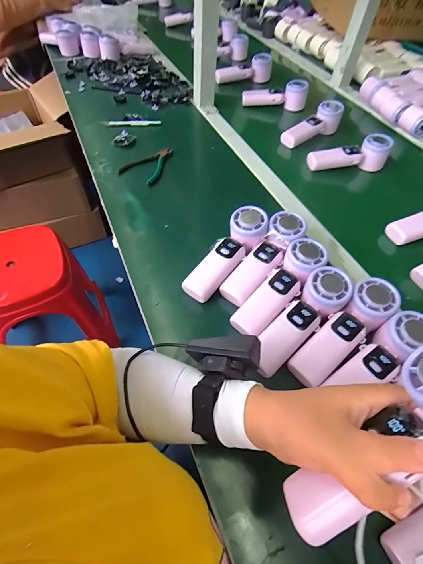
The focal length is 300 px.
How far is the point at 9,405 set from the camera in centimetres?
17.3

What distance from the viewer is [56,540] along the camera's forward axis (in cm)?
15.3

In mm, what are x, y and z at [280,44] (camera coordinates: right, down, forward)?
(253, -870, 1080)

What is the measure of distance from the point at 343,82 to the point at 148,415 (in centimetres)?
101.2

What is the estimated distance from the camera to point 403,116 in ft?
2.373

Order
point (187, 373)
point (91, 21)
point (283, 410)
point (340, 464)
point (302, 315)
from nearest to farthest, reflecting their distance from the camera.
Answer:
1. point (340, 464)
2. point (283, 410)
3. point (187, 373)
4. point (302, 315)
5. point (91, 21)

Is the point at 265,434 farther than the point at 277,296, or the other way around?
the point at 277,296

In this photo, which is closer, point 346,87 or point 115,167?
point 115,167

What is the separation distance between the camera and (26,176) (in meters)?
1.043

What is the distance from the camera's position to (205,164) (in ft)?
2.544

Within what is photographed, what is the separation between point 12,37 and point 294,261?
4.804 feet

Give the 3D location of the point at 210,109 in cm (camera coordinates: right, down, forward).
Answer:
(-0.2, -43.8, 75.1)

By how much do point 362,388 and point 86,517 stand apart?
19.5 centimetres

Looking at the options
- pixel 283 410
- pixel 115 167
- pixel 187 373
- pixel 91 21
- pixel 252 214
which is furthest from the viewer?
pixel 91 21

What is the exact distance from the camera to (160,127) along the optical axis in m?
0.707

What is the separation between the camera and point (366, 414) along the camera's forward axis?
207mm

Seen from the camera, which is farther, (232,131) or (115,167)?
(232,131)

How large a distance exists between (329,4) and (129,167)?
1.022m

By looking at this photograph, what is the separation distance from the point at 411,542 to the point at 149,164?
658 mm

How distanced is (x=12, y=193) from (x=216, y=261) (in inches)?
42.79

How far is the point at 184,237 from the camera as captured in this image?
48.4 centimetres

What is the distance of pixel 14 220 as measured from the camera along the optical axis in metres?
1.239

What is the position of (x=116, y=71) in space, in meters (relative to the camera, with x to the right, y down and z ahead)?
(-0.265, -0.586, 0.825)
